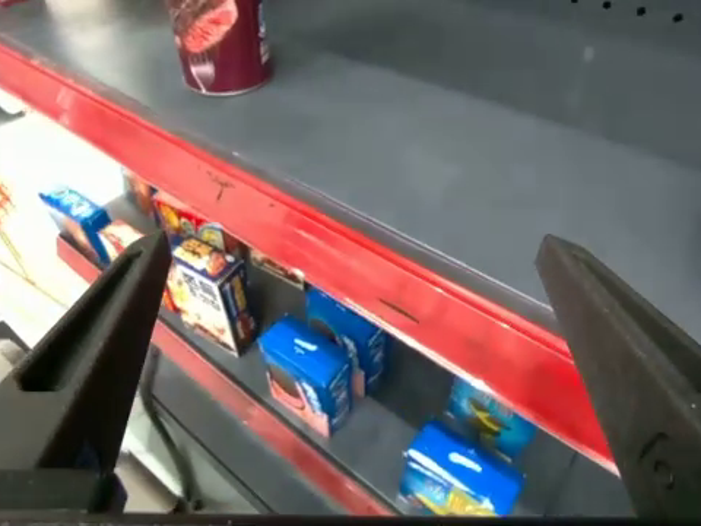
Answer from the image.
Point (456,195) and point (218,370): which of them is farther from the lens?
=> point (218,370)
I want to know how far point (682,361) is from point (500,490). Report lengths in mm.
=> 387
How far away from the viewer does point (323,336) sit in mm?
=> 531
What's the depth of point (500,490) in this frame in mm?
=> 421
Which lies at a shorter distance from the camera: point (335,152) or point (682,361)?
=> point (682,361)
